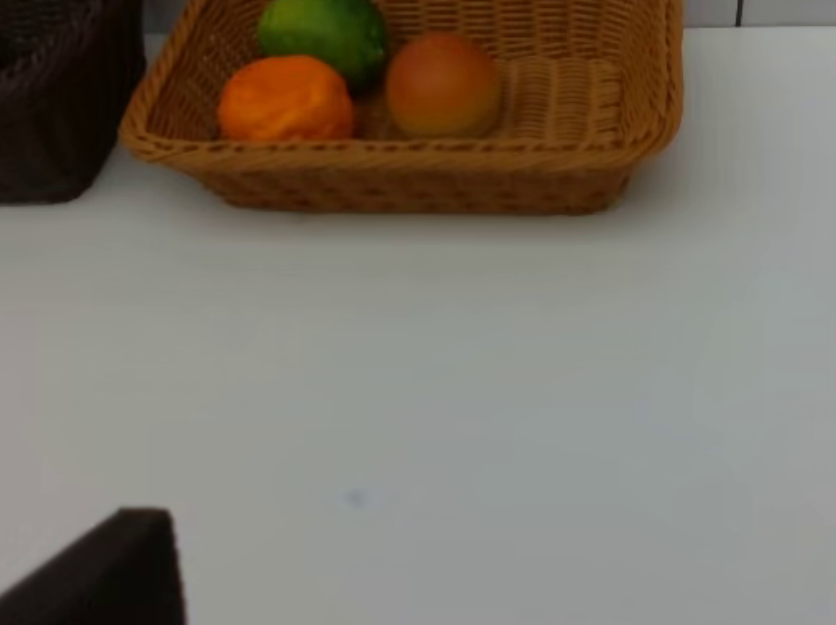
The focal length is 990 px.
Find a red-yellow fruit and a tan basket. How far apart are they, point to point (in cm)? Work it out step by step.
Red-yellow fruit: pixel (442, 81), depth ≈ 55.5 cm
Tan basket: pixel (582, 28), depth ≈ 62.9 cm
Offset across the image ≈ 9.7 cm
Depth offset = 62.9 - 55.5 = 7.4 cm
Total distance = √(offset across the image² + depth offset²) = √(9.7² + 7.4²) = 12.2 cm
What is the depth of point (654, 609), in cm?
39.0
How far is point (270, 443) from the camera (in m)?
0.464
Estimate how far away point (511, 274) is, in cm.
52.6
